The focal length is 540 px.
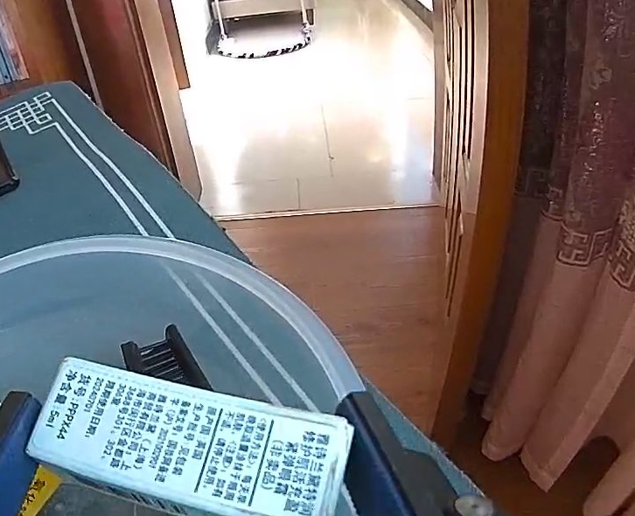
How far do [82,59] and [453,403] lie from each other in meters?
1.07

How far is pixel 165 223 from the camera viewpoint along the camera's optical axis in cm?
29.6

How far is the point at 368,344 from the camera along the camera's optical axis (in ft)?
3.87

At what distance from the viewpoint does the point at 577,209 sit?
532 millimetres

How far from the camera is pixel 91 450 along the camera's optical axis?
91 millimetres

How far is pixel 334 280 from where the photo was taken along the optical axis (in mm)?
1351

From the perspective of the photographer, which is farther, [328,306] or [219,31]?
[219,31]

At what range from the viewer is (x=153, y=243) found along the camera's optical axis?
0.705 feet

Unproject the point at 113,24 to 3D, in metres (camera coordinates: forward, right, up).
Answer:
(1.094, -0.447, 0.548)

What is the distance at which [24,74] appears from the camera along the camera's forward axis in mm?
987

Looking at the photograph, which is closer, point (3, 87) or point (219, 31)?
point (3, 87)

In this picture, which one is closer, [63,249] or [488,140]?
[63,249]

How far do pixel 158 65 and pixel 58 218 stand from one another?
108.9cm

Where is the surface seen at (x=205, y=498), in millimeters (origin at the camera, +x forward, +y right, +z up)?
(89, -19, -44)

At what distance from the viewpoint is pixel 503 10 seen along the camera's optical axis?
430 millimetres

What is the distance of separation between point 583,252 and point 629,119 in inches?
6.38

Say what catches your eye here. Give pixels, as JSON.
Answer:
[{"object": "clear plastic bowl", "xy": [285, 312]}]

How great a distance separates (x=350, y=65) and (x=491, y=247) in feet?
7.20
